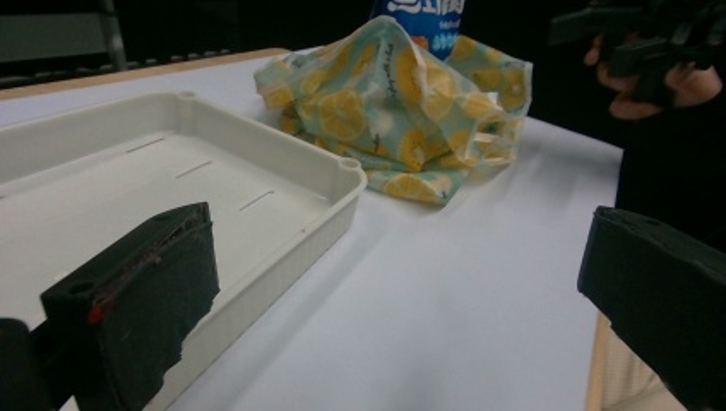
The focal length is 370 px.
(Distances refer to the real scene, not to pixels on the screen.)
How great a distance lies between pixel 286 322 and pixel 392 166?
16.2 cm

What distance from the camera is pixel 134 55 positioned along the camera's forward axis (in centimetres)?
211.1

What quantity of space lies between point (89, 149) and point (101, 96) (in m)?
0.13

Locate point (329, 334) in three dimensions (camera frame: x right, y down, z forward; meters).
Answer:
(-0.018, 0.067, 0.195)

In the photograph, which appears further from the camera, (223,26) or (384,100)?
(223,26)

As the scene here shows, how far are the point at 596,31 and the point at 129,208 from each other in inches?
16.74

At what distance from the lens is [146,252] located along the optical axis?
0.06 m

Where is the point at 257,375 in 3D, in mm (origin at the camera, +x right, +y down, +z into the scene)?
(-49, 78, 171)

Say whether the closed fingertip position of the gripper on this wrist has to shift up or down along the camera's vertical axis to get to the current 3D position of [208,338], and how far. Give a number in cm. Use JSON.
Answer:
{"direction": "down", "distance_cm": 5.1}

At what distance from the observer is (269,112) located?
0.41m

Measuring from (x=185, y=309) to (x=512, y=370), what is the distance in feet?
0.59

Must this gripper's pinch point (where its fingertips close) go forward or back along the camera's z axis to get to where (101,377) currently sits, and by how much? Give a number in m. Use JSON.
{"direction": "back", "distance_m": 0.060}

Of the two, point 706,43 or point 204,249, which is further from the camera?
point 706,43

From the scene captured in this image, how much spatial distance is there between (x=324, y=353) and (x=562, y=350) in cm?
13.6

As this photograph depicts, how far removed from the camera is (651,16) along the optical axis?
1.094 feet

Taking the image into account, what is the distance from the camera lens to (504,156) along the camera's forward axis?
38.6 centimetres

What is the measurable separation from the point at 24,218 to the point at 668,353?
30.4 cm

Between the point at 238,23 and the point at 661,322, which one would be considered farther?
the point at 238,23

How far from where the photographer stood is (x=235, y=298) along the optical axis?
0.17 metres

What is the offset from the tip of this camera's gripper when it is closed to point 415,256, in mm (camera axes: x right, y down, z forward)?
(26, 27, 141)

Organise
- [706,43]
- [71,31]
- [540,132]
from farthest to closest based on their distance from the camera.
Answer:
[71,31] → [540,132] → [706,43]

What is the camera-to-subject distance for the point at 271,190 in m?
0.28

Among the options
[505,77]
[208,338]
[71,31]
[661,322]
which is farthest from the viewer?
[71,31]

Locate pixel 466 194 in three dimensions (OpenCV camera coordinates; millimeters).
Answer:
(92, -10, 332)

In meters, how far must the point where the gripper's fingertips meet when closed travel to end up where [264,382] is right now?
0.11

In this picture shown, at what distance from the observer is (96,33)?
1507mm

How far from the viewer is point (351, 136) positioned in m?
0.30
